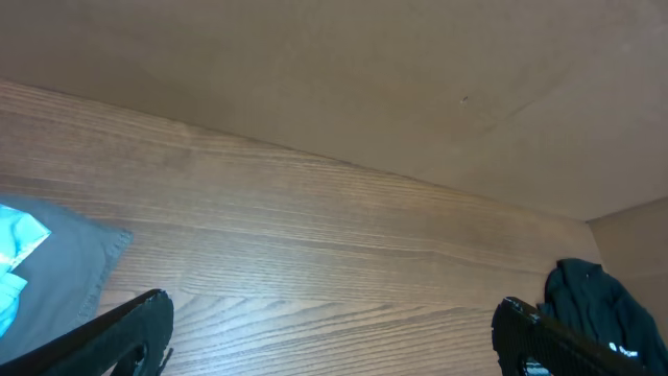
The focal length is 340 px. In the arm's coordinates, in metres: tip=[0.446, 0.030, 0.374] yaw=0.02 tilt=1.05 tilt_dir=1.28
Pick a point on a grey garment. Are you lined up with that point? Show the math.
Grey garment: at (58, 276)
Going straight down, the gripper lands at: (174, 359)
Offset right in the image ≈ -0.125 m
Offset up in the image ≈ 0.065 m
Image right, in the arm's axes = (cos(yaw), sin(yaw)) = (cos(0.02), sin(0.02)) = (1.000, 0.020)
Image up, in the arm's axes = (-sin(yaw), cos(yaw)) = (-0.020, 1.000)
Move = offset right × image right + offset up × image up = -0.125 × (1.000, 0.020) + 0.065 × (-0.020, 1.000) = (-0.126, 0.062) m
Goal = tip + move = (0.446, 0.030) + (-0.126, 0.062) = (0.320, 0.092) m
Length of the move = √((-0.126)² + 0.062²) = 0.140 m
Lined up (within 0.02 m)? 0.140 ≥ 0.02, so no
